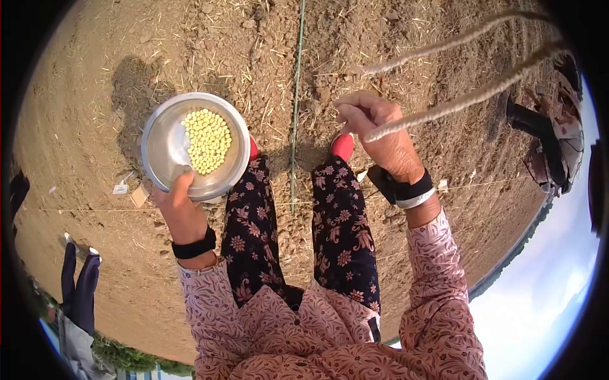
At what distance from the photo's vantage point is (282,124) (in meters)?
0.77

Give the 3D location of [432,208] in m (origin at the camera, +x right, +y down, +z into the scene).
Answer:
(0.170, 0.026, 0.225)

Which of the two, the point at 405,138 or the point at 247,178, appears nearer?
the point at 405,138

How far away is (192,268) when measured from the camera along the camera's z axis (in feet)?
0.72

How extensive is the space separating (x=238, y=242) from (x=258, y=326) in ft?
0.69

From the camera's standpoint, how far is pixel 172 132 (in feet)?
0.71

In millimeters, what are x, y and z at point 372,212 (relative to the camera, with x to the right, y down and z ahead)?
(438, 150, 1252)

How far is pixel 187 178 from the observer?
23.1 centimetres

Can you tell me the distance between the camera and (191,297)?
0.22 meters

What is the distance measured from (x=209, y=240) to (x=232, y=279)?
0.19 meters

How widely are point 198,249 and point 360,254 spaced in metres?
0.36

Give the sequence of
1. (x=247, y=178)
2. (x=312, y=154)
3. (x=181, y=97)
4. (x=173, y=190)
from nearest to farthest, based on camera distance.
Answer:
(x=181, y=97) → (x=173, y=190) → (x=247, y=178) → (x=312, y=154)

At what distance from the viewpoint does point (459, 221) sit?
5.997 ft

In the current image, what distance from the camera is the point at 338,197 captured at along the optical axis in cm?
63.0

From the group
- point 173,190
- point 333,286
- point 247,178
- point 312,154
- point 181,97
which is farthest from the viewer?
point 312,154

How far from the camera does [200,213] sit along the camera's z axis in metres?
0.25

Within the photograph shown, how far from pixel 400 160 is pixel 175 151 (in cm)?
30.8

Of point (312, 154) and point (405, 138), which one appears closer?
point (405, 138)

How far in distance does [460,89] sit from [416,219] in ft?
3.71

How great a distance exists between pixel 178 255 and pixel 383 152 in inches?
12.02

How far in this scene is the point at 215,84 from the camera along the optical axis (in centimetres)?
57.4

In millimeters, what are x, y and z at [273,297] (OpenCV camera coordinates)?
(-76, 238, 382)

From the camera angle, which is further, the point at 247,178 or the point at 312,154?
the point at 312,154
